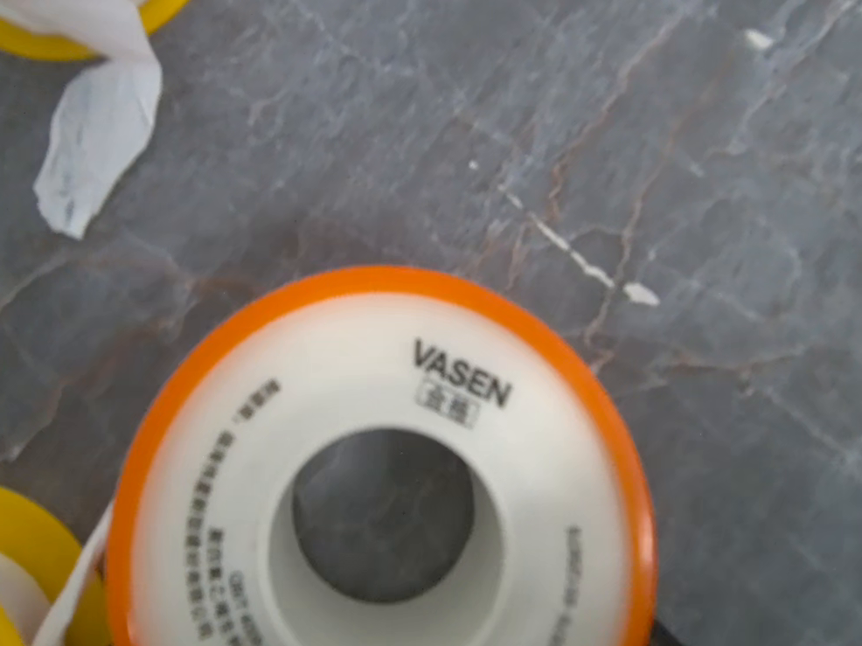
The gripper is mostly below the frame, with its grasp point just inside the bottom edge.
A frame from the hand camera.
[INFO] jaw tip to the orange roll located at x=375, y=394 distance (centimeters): 4.5
